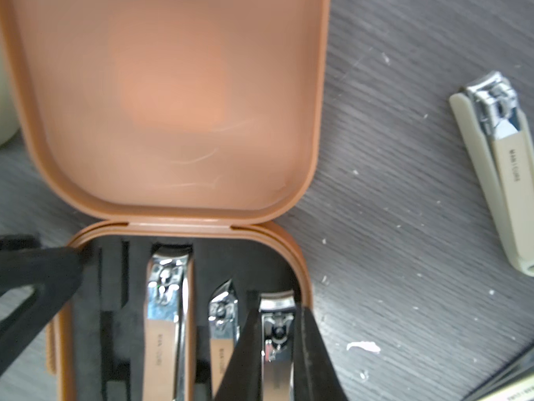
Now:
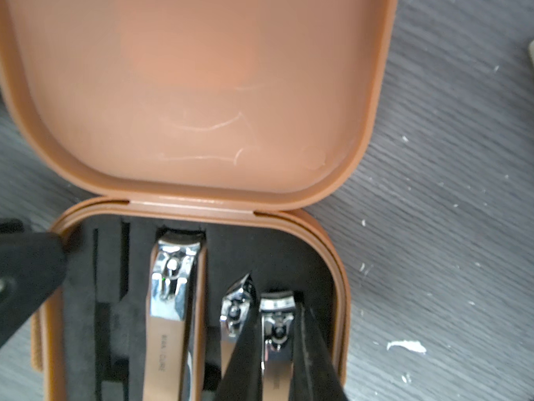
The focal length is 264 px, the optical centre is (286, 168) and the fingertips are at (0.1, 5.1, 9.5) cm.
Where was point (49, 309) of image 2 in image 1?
[61, 319]
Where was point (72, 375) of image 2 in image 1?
[81, 377]
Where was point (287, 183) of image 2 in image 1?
[255, 201]
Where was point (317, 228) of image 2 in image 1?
[286, 238]
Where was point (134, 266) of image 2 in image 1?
[133, 278]
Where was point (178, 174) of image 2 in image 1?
[167, 198]
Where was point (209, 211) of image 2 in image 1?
[193, 227]
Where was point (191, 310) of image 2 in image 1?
[182, 313]
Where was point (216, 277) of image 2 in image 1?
[202, 283]
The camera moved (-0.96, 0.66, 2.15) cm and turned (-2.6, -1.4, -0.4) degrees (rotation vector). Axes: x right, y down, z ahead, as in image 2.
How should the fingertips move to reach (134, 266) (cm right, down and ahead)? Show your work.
In image 1: (133, 278)
Lens distortion: small
With the camera's turn undone = (133, 278) rotated by (2.6, 1.4, 0.4) degrees = (143, 262)
Shift in x = 143 - 134 = 9 px, too small to triangulate
Depth ≈ 9.1 cm
Right of the camera ≈ -5.3 cm
Down from the camera ≈ 3.1 cm
Offset = (right, down, depth) - fingertips = (-5.3, 3.1, 9.1) - (0.1, 5.1, 9.5) = (-5.4, -2.0, -0.4) cm
Is that point where the fingertips would close? no
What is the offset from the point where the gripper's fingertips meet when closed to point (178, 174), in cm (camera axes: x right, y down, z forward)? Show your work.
In image 1: (167, 198)
Lens distortion: small, but non-square pixels can throw off triangulation
Depth ≈ 8.6 cm
Right of the camera = (x - centre x) · depth / focal length = (178 - 286) · 8.6 / 264 = -3.5 cm
Down from the camera = (y - centre y) · depth / focal length = (174 - 168) · 8.6 / 264 = 0.2 cm
Offset = (right, down, depth) - fingertips = (-3.5, 0.2, 8.6) - (0.1, 5.1, 9.5) = (-3.6, -4.9, -0.9) cm
Is that point where the fingertips would close? no
